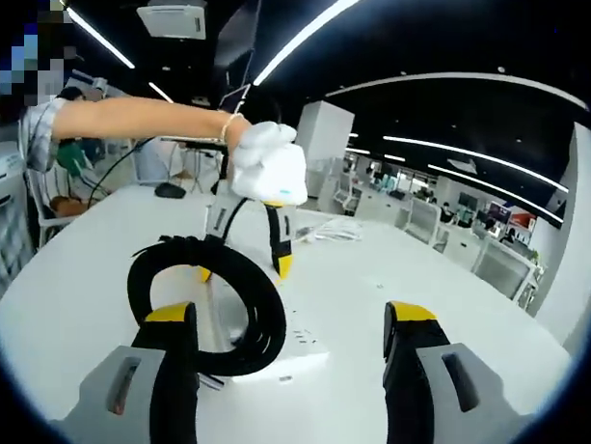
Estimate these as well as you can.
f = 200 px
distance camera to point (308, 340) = 6.5in.
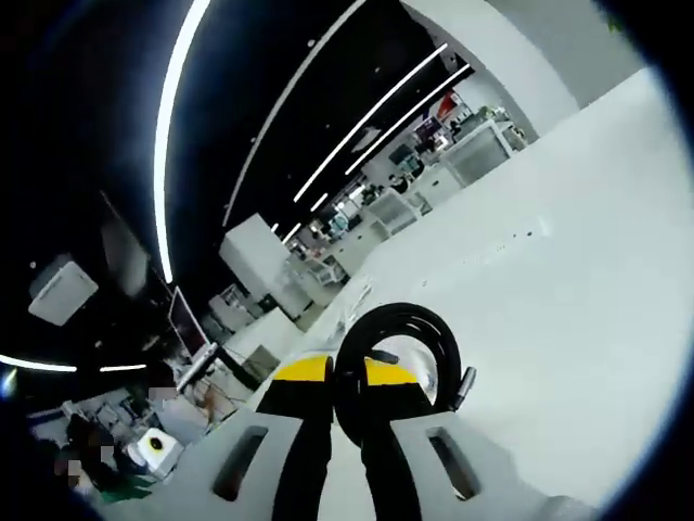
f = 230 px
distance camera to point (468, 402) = 7.1in.
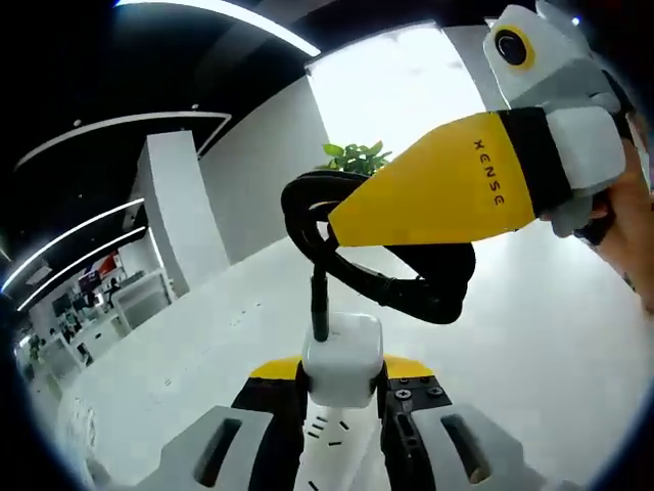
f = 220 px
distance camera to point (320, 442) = 3.7in.
